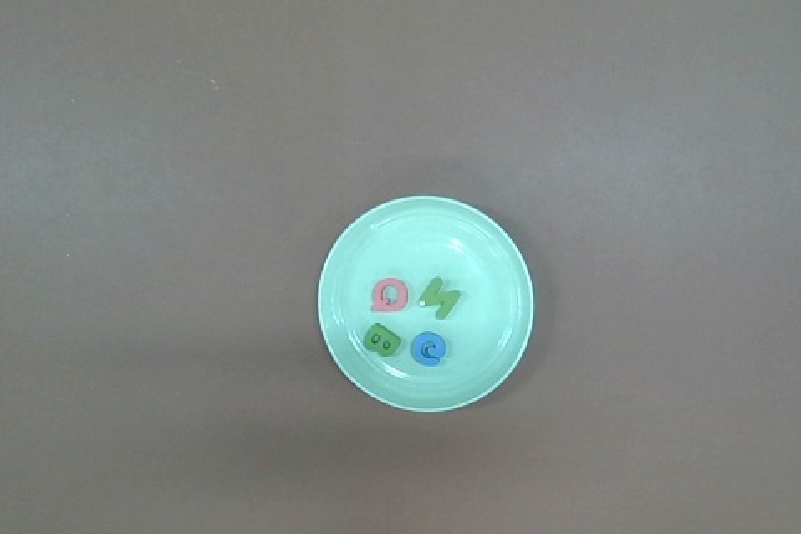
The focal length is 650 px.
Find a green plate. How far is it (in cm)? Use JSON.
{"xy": [425, 283], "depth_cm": 61.0}
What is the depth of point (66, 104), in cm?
59.3
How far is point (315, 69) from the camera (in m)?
0.583
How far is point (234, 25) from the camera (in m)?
0.578
